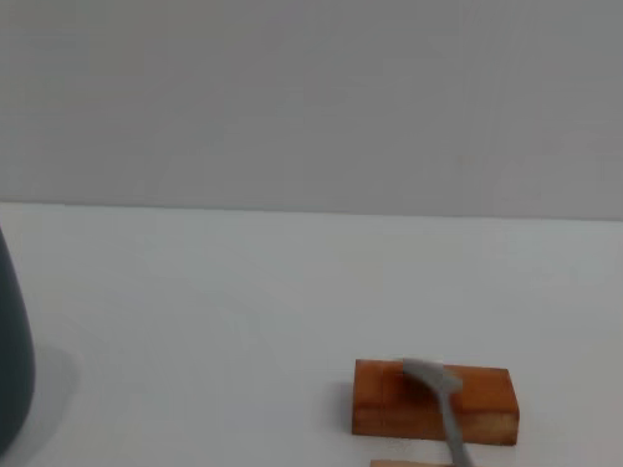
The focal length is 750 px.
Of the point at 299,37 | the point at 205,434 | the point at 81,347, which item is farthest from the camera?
the point at 299,37

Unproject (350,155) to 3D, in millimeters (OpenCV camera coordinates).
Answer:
(24, -49, 474)

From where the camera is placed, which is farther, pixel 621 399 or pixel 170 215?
pixel 170 215

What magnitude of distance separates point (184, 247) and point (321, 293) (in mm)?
98

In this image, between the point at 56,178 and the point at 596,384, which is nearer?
the point at 596,384

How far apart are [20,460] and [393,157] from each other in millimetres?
287

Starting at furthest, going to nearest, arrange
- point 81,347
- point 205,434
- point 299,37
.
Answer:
point 299,37 → point 81,347 → point 205,434

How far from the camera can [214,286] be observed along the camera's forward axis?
0.392 meters

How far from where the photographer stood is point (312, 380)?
31.1 centimetres

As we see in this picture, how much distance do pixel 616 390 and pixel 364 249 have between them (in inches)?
6.65

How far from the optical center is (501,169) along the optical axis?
1.545ft

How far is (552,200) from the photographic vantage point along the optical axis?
0.478m

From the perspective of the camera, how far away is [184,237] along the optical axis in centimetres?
45.3

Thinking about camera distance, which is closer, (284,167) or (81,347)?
(81,347)

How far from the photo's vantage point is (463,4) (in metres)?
0.427

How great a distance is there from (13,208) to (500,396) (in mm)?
352

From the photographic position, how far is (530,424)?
28.7 cm

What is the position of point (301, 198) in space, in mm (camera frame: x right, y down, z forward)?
(-6, -23, 490)

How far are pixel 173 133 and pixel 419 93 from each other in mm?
156

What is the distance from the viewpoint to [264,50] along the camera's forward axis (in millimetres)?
447

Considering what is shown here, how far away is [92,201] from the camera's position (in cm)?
50.2

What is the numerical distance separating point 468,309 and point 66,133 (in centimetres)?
27.8

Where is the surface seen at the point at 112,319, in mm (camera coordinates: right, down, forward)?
(-94, 41, 358)
